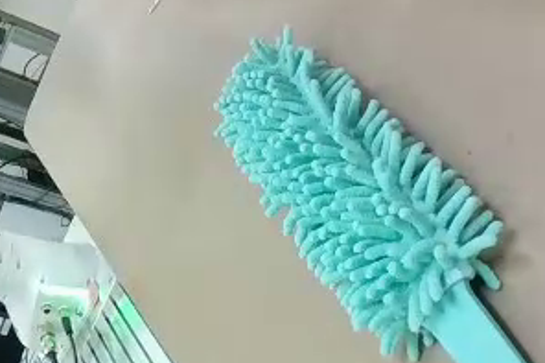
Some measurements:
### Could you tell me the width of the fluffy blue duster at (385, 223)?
10.8 centimeters

